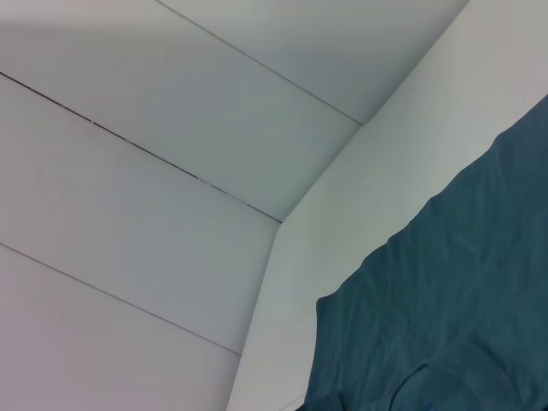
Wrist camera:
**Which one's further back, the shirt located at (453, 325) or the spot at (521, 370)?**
Looks like the shirt located at (453, 325).

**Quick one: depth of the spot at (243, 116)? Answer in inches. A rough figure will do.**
Approximately 45 inches.

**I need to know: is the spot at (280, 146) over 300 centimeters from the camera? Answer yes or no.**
no

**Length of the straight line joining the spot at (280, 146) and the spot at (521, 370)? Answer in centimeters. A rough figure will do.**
I'd say 86 centimeters.

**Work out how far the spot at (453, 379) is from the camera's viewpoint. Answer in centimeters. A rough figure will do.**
45 centimeters or so.

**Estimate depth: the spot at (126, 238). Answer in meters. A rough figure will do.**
It's roughly 1.13 meters from the lens.

